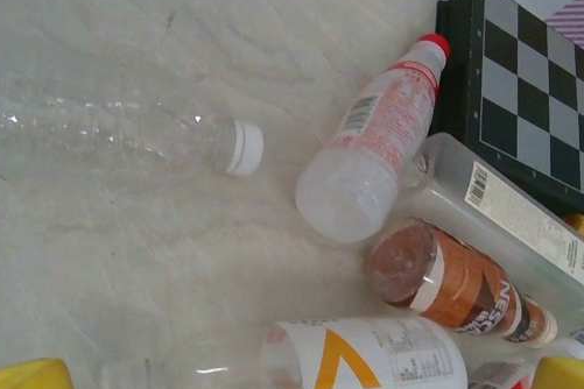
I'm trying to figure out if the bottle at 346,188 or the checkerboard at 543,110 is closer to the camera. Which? The bottle
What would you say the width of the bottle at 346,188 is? 1.9 in
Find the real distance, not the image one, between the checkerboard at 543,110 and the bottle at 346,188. 9.5 in
